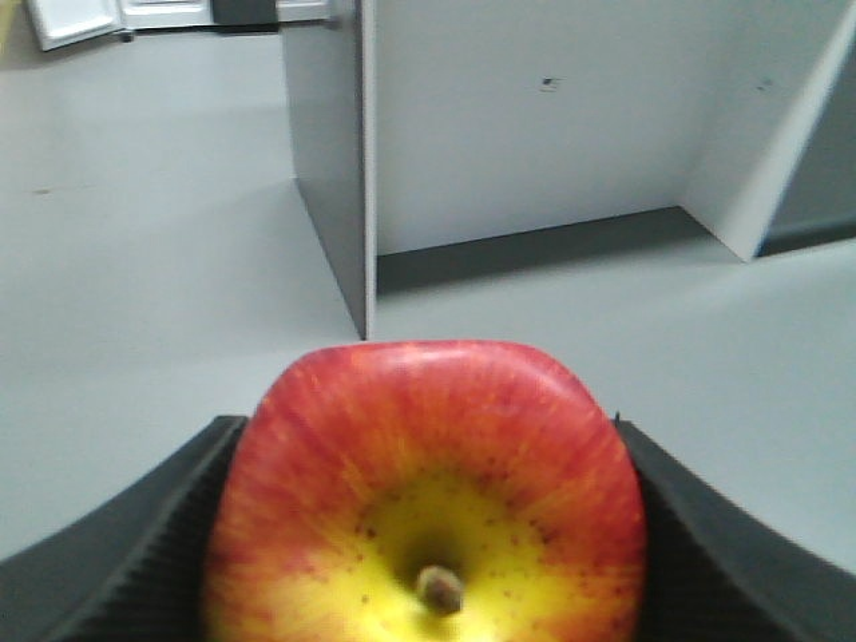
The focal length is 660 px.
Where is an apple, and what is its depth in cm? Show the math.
Position in the image: (425, 491)
Edges: (224, 491), (639, 491)
Span in the image = 639 − 224 = 415 px
Actual span ≈ 5.8 cm
Distance = focal length × actual span ÷ span in the image = 660 × 5.8 ÷ 415 = 9.2 cm
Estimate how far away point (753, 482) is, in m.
1.334
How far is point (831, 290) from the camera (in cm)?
182.4
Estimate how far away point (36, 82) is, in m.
2.555
